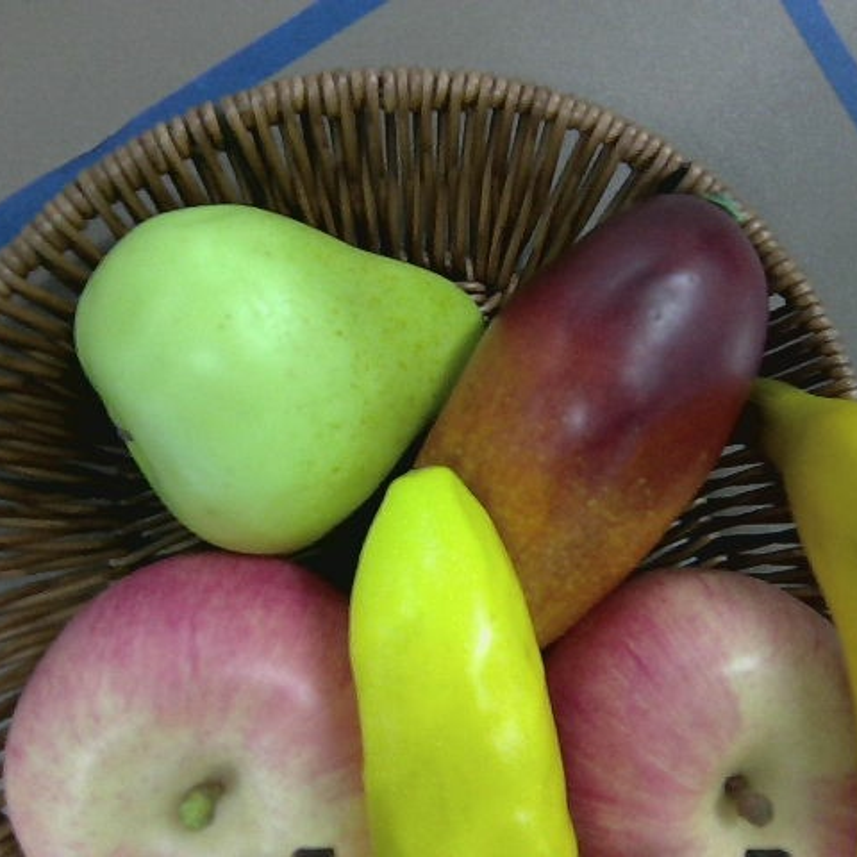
1. Taking the wicker basket at [457, 174] as the fixed target, in which direction, right or left, must the green pear travel within the frame?
right
2. Moving the green pear toward the wicker basket at [457, 174]: up or down, as seen in the picture?
up
3. Is the green pear narrow enough to fit between gripper fingers opened all the way to 20 cm? True or false?
true
